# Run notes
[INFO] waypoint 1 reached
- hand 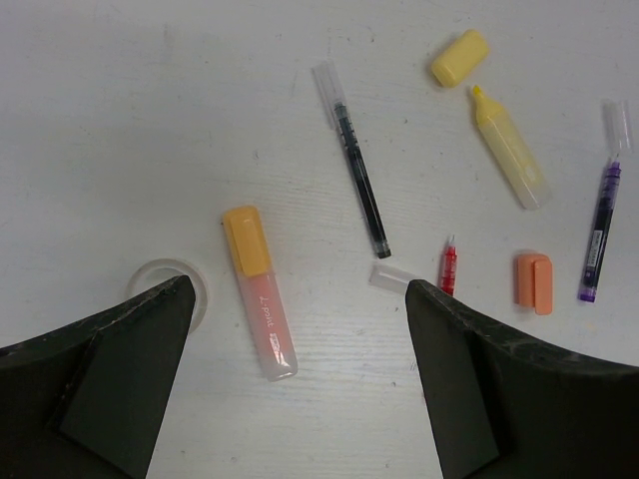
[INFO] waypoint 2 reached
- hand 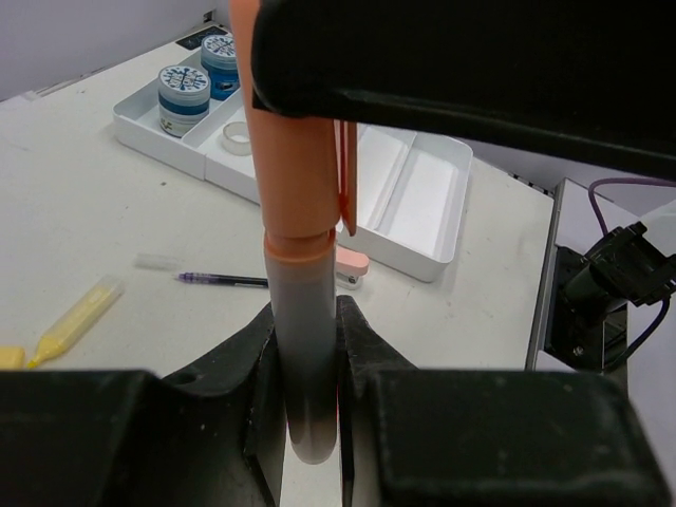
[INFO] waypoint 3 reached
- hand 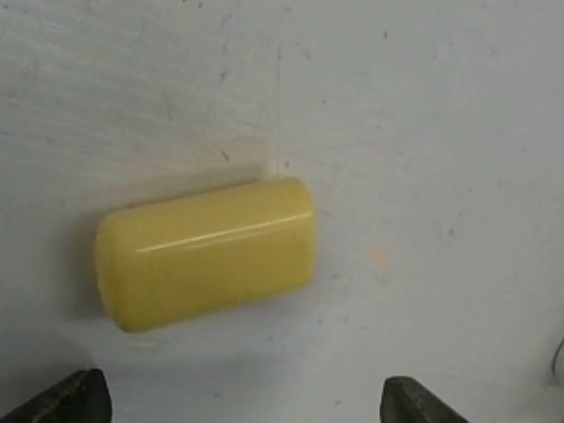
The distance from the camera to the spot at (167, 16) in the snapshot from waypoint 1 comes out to 10.1 inches.
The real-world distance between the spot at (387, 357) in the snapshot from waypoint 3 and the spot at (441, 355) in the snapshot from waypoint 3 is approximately 0.8 inches.
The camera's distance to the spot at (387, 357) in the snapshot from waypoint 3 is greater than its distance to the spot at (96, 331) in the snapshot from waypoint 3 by 1.8 inches.
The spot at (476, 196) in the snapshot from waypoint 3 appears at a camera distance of 7.1 inches.
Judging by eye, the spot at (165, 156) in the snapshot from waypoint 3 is 5.3 inches from the camera.
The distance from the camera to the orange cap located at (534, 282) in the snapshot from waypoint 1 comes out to 11.4 inches.
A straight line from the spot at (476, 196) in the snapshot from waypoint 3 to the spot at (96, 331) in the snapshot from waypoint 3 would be 3.8 inches long.
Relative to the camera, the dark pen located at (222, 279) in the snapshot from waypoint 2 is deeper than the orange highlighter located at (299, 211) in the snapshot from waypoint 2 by 14.4 inches.
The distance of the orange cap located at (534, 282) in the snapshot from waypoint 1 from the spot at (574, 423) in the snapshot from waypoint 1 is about 10.6 inches.
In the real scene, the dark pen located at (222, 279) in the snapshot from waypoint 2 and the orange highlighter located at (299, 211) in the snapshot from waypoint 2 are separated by 15.0 inches, point to point.
